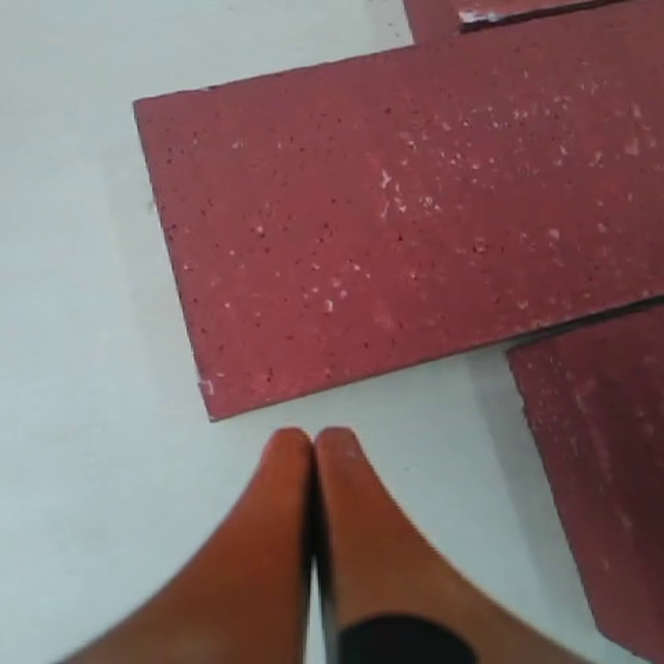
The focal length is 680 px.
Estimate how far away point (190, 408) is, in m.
0.28
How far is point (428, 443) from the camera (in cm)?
28.2
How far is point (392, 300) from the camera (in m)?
0.24
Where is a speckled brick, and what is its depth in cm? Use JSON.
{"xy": [388, 210], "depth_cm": 24.8}
